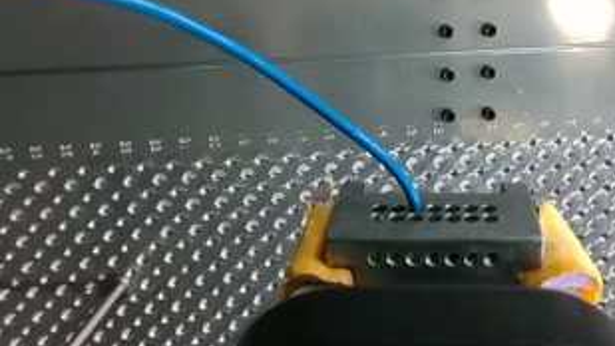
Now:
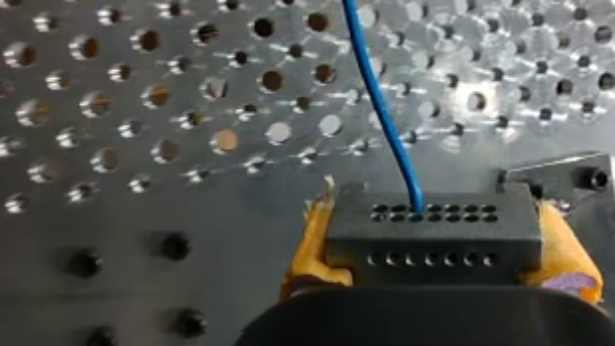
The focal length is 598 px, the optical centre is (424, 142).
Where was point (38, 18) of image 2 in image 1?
out of view
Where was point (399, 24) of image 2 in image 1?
out of view
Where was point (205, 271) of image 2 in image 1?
[499, 4]
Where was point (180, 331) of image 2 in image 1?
[482, 34]
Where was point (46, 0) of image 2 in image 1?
out of view
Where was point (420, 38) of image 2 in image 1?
out of view
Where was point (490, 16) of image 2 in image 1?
out of view
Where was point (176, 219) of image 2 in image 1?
out of view
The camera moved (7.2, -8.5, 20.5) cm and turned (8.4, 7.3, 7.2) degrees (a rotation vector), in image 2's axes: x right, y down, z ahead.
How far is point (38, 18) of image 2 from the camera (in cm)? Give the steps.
In image 1: out of view, so can't triangulate
Depth ≈ 20.6 cm
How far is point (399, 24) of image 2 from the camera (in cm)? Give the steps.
In image 1: out of view, so can't triangulate
Depth ≈ 23.6 cm
